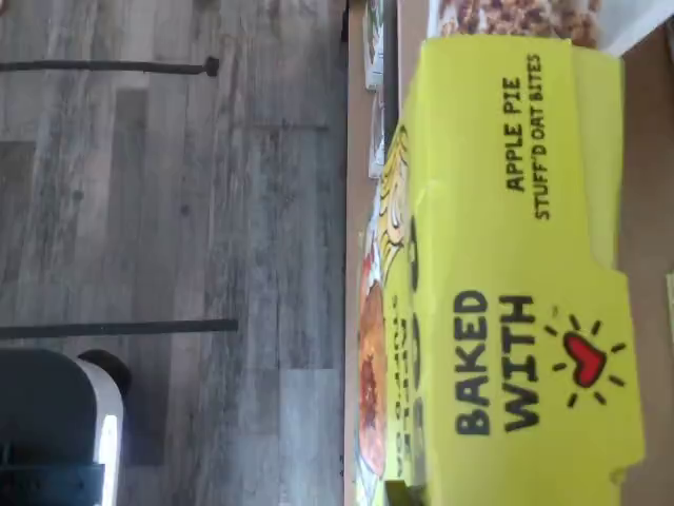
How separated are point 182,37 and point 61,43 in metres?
0.216

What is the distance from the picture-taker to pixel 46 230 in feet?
3.454

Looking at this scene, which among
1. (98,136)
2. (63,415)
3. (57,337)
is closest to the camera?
(63,415)

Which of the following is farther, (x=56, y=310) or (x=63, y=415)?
(x=56, y=310)

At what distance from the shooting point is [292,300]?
104.1cm

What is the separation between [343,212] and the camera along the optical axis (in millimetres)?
1088

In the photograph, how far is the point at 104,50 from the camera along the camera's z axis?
115.1 cm

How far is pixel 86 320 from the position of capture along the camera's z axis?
1.016m

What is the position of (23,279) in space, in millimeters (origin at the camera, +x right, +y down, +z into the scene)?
(-518, 25, 1029)

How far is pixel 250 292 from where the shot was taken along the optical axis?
1.041 metres

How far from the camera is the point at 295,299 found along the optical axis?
1.042 metres

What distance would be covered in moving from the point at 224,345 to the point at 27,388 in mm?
381

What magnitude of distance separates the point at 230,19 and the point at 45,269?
1.813ft

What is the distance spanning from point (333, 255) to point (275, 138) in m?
0.236

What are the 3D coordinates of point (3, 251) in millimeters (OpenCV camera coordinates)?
(-556, -21, 1040)

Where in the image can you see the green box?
(515,264)

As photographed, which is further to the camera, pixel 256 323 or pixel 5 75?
pixel 5 75

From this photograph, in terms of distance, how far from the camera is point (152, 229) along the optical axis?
106.2cm
